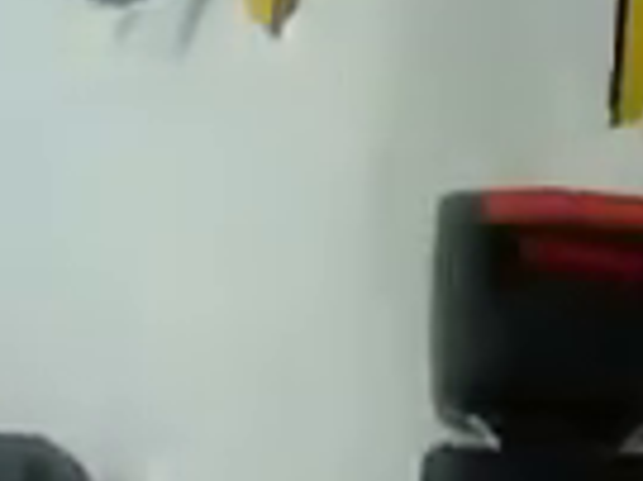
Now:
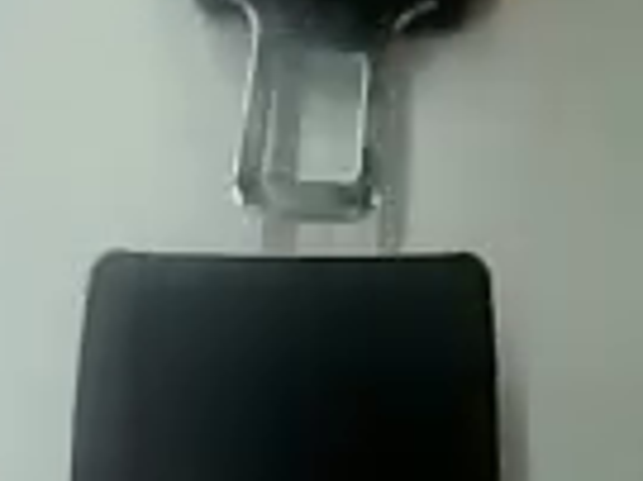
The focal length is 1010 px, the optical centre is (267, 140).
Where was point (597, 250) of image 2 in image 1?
[264, 407]
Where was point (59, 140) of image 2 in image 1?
out of view
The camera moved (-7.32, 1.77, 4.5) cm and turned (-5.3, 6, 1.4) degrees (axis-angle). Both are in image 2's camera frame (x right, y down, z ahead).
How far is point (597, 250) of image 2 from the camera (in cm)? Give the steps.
Match in image 1: (264, 407)
Lens distortion: too large to triangulate
Depth: about 15.5 cm
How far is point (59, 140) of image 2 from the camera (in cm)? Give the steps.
Match in image 1: out of view, so can't triangulate
Depth: about 17.0 cm
